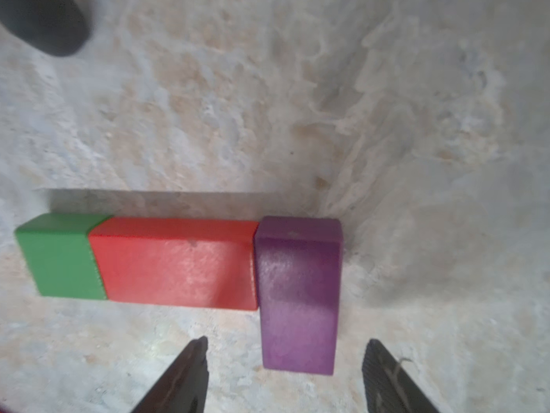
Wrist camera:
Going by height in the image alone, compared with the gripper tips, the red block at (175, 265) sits higher.
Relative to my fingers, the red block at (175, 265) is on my left.
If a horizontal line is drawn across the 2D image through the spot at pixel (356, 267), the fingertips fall below it.
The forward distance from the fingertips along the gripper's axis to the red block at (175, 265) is 0.5 in.
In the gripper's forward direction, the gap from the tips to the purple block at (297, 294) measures 0.3 in.
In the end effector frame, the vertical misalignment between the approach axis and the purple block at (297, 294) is 0.7 in up.
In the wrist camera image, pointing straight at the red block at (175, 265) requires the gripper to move up.
